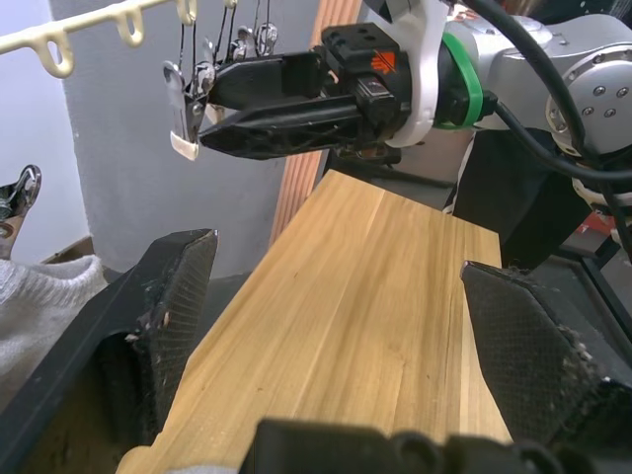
**Question:** What's the range from the camera to the spot at pixel 507,282? Give it in cm.
**Answer:** 8.6 cm

**Question:** Seen from the camera, which is farther off, the spot at pixel 400,66 or the spot at pixel 359,254?
**Answer:** the spot at pixel 359,254

**Question:** Using depth, how far is the spot at pixel 400,66 from the spot at pixel 429,327? Give it in cm.
**Answer:** 28.0 cm

**Question:** What depth does the camera see the spot at pixel 322,147 at? Give it in cm.
**Answer:** 18.6 cm

**Question:** Tell me how far into the scene the spot at pixel 513,115 sits, measured from the camera. Give it in cm.
**Answer:** 22.2 cm

**Question:** does the camera sit more than 21 cm from the spot at pixel 429,327
**Answer:** yes

**Question:** Range to the spot at pixel 527,340? Give it in cm.
**Answer:** 7.5 cm

